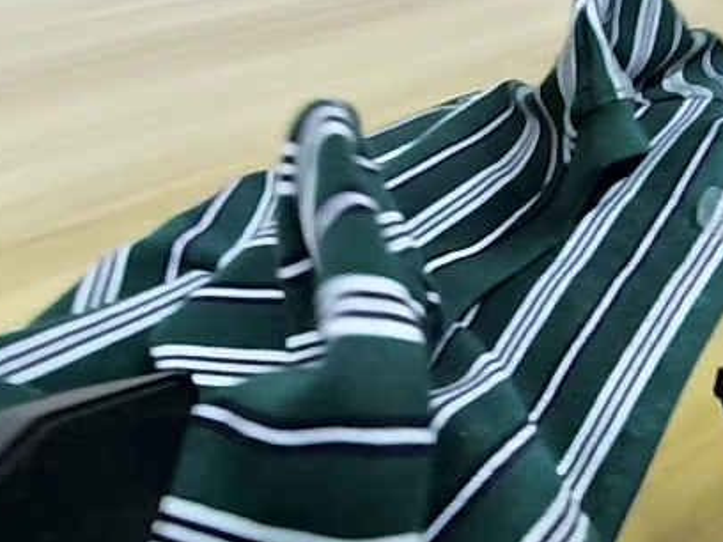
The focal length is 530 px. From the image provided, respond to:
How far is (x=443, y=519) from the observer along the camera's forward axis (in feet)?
0.390

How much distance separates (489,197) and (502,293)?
5.6 centimetres

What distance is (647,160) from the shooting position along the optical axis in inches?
8.80

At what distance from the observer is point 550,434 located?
14.5 cm

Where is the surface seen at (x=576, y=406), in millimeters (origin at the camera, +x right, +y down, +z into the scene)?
(65, 40, 152)

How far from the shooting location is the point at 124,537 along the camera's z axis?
0.075 m

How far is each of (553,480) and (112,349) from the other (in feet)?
0.441

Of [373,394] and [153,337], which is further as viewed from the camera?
[153,337]

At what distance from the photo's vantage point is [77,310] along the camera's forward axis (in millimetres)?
190

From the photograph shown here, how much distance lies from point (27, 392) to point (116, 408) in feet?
0.337

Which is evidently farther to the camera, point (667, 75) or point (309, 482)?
point (667, 75)

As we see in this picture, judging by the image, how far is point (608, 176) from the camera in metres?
0.219

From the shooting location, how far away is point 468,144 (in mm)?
253

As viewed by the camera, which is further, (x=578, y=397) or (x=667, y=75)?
(x=667, y=75)

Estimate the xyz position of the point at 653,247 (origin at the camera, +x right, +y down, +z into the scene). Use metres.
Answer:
(0.108, -0.009, 0.194)

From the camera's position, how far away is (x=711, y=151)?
8.92 inches

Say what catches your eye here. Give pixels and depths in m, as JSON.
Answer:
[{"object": "striped T-shirt", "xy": [362, 440], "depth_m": 0.107}]

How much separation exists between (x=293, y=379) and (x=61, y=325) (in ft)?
0.340
